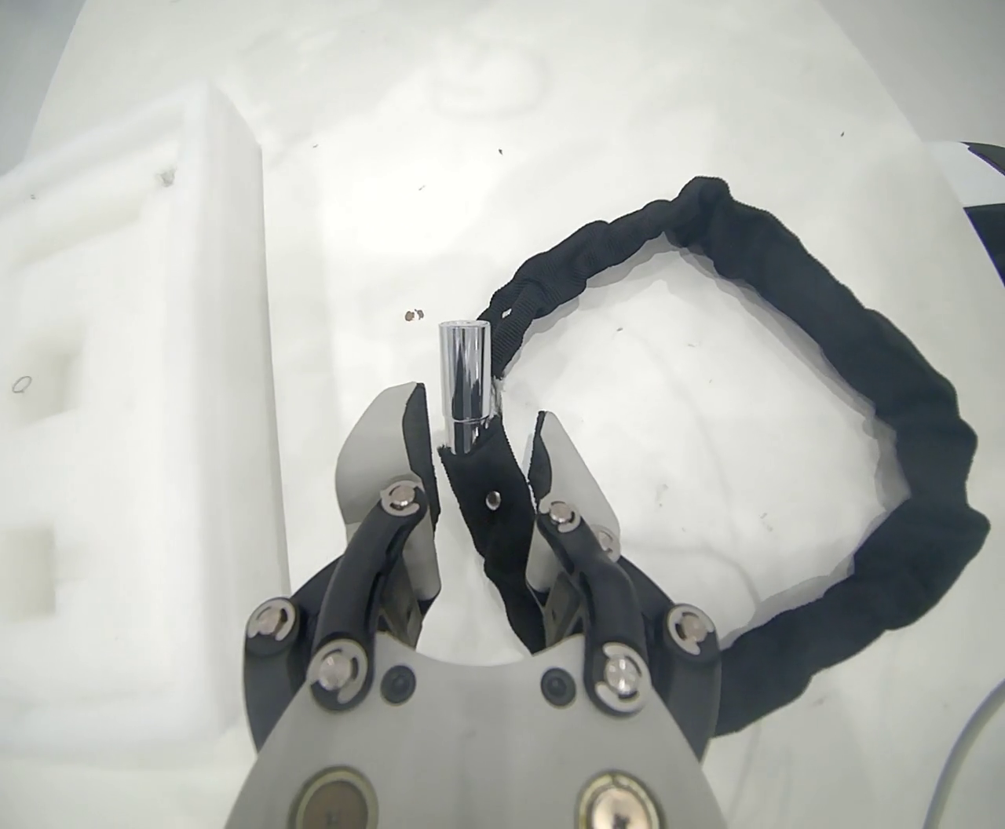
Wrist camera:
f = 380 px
Input: Edge to edge, how wide is the cylinder at (465, 344), in inches?
Output: 0.7 inches
Input: please estimate depth for the cylinder at (465, 344)
1) 3.4 inches
2) 5.0 inches
3) 2.3 inches
Output: 2)
Input: Can you estimate how long the cylinder at (465, 344) is?
1) 1.8 inches
2) 6.1 inches
3) 11.2 inches
4) 3.3 inches
Output: 1)
